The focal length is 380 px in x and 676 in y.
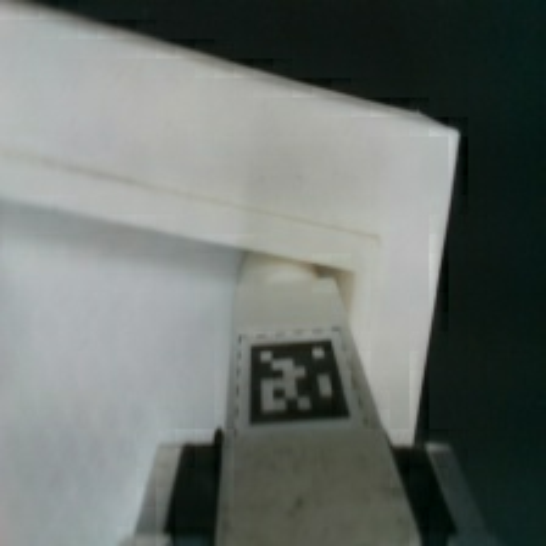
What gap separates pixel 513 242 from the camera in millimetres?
152

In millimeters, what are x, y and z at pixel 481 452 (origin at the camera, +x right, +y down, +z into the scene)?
(89, 45, 168)

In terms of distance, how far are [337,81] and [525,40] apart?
69 mm

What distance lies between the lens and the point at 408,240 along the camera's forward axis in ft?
0.39

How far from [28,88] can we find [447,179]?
0.12 metres

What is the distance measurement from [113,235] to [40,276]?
0.089ft

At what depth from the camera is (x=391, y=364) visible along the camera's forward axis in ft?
0.41

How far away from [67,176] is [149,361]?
53mm

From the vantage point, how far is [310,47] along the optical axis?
0.13 m

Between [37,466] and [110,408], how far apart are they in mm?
32

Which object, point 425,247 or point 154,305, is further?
point 154,305

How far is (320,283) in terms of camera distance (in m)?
0.12

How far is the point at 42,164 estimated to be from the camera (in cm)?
10.5

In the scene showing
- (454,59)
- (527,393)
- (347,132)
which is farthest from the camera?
(527,393)

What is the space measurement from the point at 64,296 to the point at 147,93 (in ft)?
0.20

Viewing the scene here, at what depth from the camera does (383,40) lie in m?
0.13

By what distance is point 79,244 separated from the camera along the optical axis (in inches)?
5.35

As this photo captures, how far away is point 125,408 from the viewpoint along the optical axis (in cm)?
14.8

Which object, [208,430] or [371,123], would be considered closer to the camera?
[371,123]

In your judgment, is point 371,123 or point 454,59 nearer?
point 371,123

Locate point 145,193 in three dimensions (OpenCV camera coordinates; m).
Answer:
(-0.037, -0.012, 0.109)

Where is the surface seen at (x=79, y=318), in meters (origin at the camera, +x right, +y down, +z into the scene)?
(-0.072, 0.010, 0.140)

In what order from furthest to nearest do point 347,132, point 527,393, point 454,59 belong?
point 527,393
point 454,59
point 347,132
